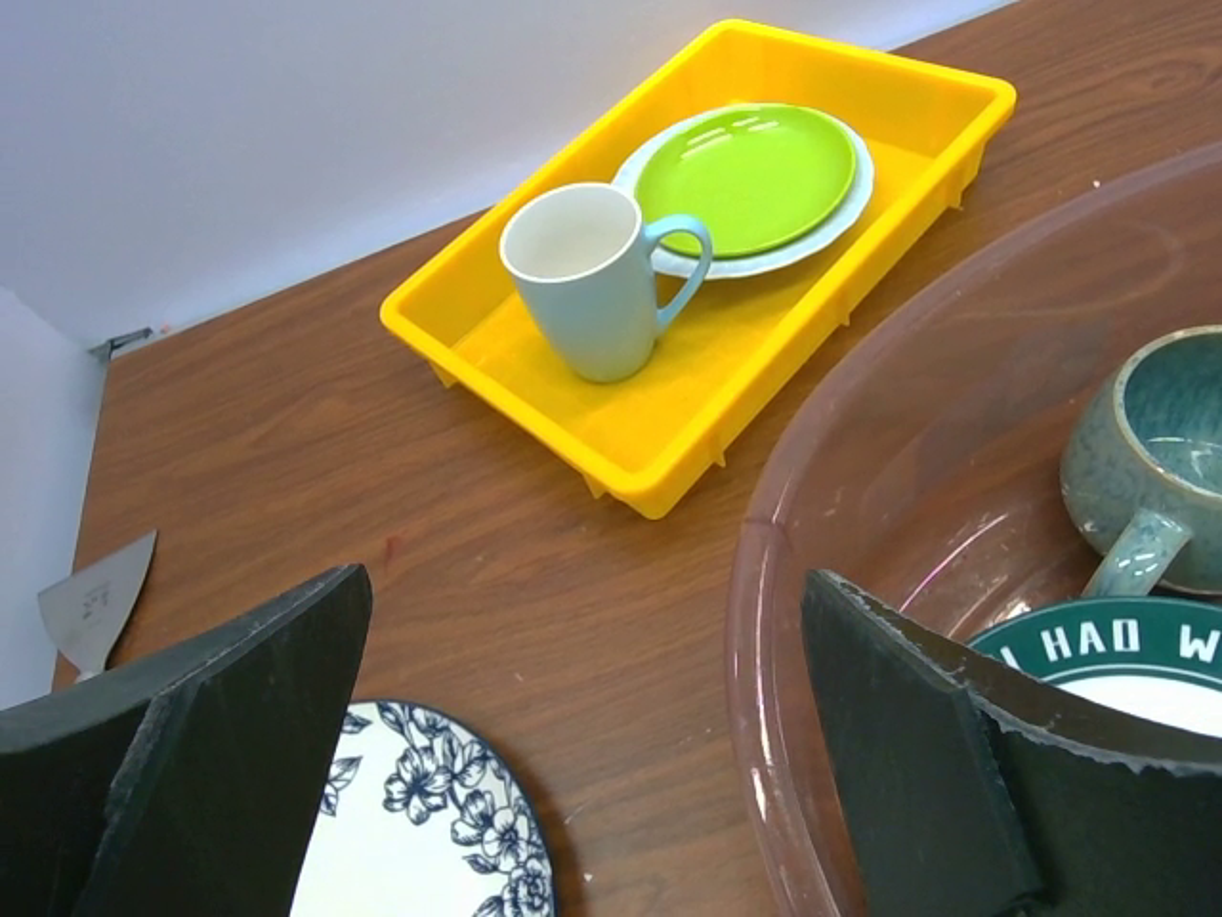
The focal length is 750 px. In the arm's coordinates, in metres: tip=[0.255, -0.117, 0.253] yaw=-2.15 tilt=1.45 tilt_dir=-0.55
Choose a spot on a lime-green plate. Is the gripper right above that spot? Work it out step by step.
Lime-green plate: pixel (760, 172)
Going straight down, the gripper lands at: (726, 808)
Gap right in the picture ≈ 0.064 m
Gap up in the picture ≈ 0.391 m
Picture right, in the arm's axes = (cos(yaw), sin(yaw)) = (cos(-2.15), sin(-2.15)) = (-0.547, -0.837)
Picture up, in the arm's axes = (-sin(yaw), cos(yaw)) = (0.837, -0.547)
Move = gap right × picture right + gap up × picture up = 0.064 × (-0.547, -0.837) + 0.391 × (0.837, -0.547) = (0.292, -0.267) m
Goal = tip + move = (0.255, -0.117) + (0.292, -0.267) = (0.547, -0.384) m
Distance to move = √(0.292² + (-0.267)²) = 0.396 m
Lined up (within 0.02 m)? 0.396 ≥ 0.02, so no
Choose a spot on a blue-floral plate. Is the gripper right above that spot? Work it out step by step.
Blue-floral plate: pixel (426, 830)
Going straight down, the gripper lands at: (726, 808)
Gap right in the picture ≈ -0.144 m
Gap up in the picture ≈ -0.005 m
Picture right, in the arm's axes = (cos(yaw), sin(yaw)) = (cos(-2.15), sin(-2.15)) = (-0.547, -0.837)
Picture up, in the arm's axes = (-sin(yaw), cos(yaw)) = (0.837, -0.547)
Move = gap right × picture right + gap up × picture up = -0.144 × (-0.547, -0.837) + (-0.005) × (0.837, -0.547) = (0.075, 0.123) m
Goal = tip + move = (0.255, -0.117) + (0.075, 0.123) = (0.330, 0.006) m
Distance to move = √(0.075² + 0.123²) = 0.144 m
Lined up (within 0.02 m)? 0.144 ≥ 0.02, so no
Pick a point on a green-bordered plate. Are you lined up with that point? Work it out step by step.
Green-bordered plate: pixel (1142, 658)
Going straight down, the gripper lands at: (726, 808)
Gap right in the picture ≈ 0.170 m
Gap up in the picture ≈ 0.035 m
Picture right, in the arm's axes = (cos(yaw), sin(yaw)) = (cos(-2.15), sin(-2.15)) = (-0.547, -0.837)
Picture up, in the arm's axes = (-sin(yaw), cos(yaw)) = (0.837, -0.547)
Move = gap right × picture right + gap up × picture up = 0.170 × (-0.547, -0.837) + 0.035 × (0.837, -0.547) = (-0.064, -0.161) m
Goal = tip + move = (0.255, -0.117) + (-0.064, -0.161) = (0.191, -0.278) m
Distance to move = √((-0.064)² + (-0.161)²) = 0.173 m
Lined up (within 0.02 m)? 0.173 ≥ 0.02, so no
